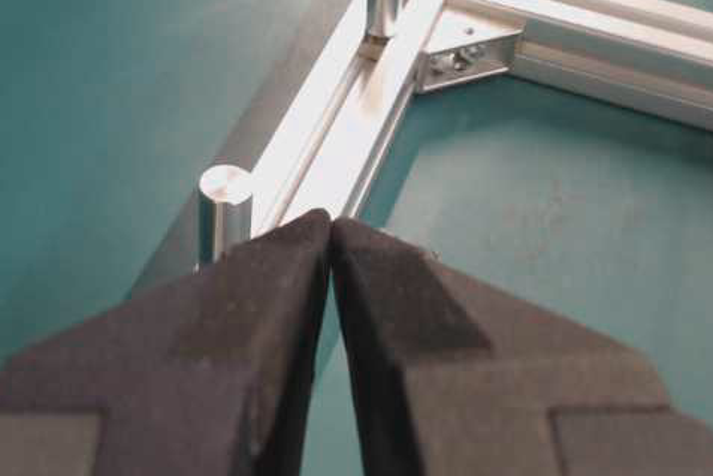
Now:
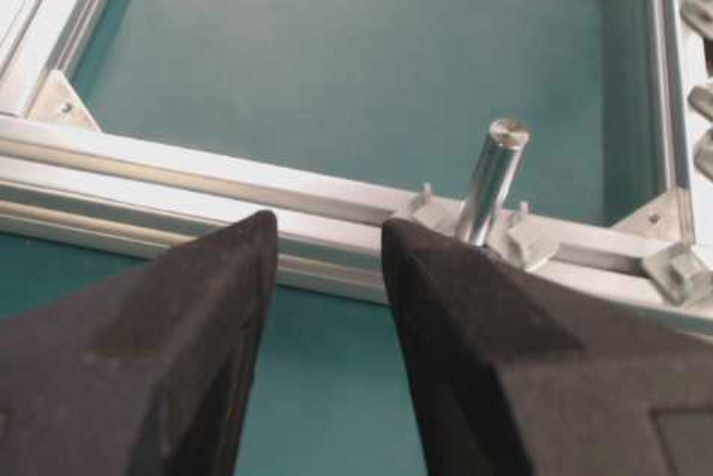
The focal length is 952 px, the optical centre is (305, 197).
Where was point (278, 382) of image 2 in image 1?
out of view
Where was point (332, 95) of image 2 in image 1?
out of view
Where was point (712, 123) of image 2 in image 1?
out of view
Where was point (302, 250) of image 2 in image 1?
out of view
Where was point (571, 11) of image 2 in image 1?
out of view
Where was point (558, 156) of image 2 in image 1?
out of view
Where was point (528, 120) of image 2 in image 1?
out of view
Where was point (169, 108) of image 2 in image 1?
out of view
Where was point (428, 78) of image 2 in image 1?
out of view
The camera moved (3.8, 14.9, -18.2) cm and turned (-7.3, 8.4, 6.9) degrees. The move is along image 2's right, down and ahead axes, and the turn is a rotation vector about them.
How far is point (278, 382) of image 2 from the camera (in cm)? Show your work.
Same point in image 1: out of view, so can't triangulate
Depth ≈ 31.7 cm
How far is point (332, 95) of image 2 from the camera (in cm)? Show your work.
Same point in image 1: out of view, so can't triangulate
Depth ≈ 39.8 cm
